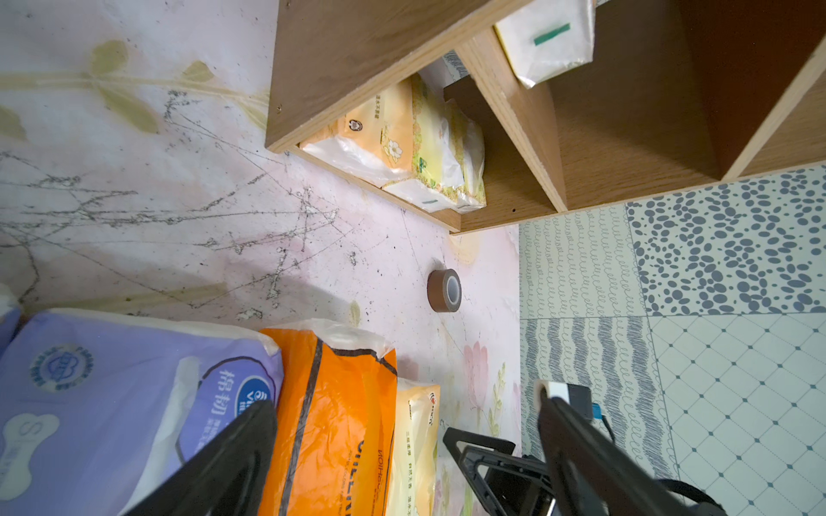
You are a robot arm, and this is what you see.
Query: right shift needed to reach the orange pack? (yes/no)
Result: No
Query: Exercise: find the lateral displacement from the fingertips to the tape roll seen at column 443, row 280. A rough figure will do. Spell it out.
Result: Right five centimetres
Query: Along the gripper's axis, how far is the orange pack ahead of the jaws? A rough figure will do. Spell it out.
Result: Three centimetres
